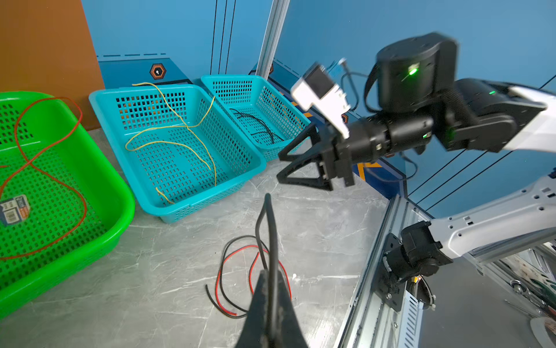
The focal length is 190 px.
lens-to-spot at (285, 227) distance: 48.1 cm
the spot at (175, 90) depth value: 54.3 cm
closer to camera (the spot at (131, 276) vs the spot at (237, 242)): The spot at (131, 276)
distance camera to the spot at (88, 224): 35.4 cm
